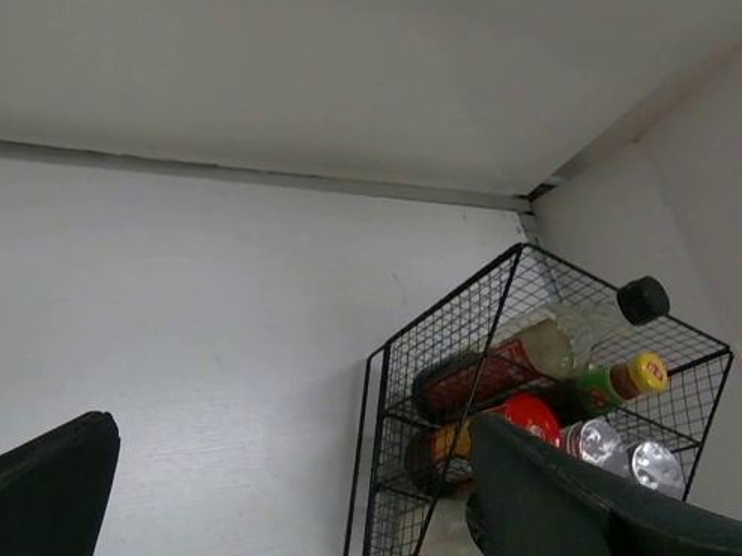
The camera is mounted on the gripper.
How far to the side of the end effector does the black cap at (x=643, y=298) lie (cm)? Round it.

right 23 centimetres

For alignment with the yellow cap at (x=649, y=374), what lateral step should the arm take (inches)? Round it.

right 11 inches

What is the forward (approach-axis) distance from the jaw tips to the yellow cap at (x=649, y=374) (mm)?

207 millimetres

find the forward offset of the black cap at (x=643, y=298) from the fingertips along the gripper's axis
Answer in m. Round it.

0.20 metres

